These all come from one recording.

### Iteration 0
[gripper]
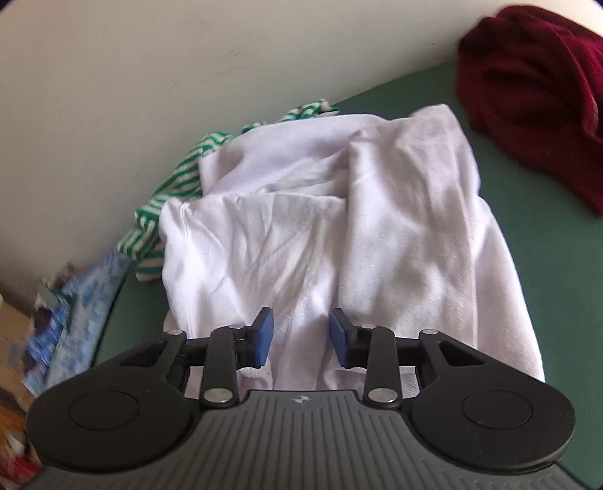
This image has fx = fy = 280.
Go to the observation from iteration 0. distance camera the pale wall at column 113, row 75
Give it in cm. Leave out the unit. 31.8

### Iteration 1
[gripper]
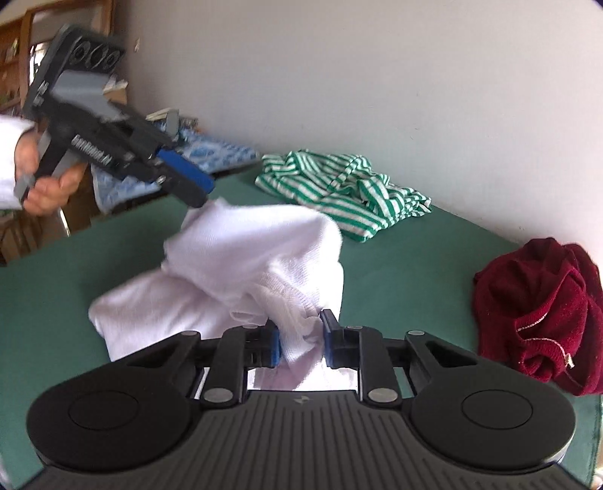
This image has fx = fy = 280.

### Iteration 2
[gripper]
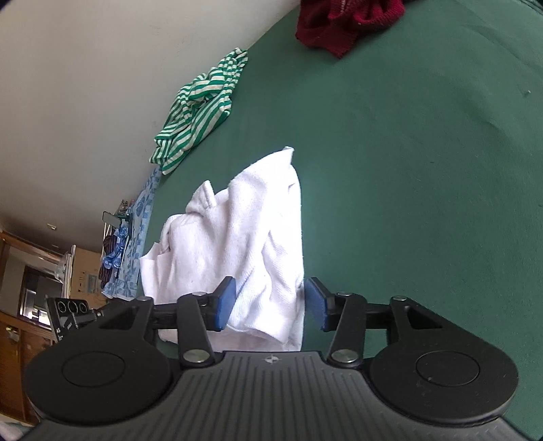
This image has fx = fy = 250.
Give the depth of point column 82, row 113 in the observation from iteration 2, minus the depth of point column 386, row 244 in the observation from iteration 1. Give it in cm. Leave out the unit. 17.7
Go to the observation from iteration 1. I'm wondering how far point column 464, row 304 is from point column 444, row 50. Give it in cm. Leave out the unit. 44.5
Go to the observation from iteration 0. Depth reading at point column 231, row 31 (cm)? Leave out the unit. 30.1
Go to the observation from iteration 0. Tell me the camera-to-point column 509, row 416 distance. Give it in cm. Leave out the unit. 4.2
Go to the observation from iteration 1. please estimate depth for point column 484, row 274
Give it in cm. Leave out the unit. 35.1
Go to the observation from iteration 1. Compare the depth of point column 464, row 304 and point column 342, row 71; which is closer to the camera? point column 464, row 304
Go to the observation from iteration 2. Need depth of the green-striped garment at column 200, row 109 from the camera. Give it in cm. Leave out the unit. 45.1
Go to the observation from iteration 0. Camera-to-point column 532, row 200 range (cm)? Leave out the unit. 17.1
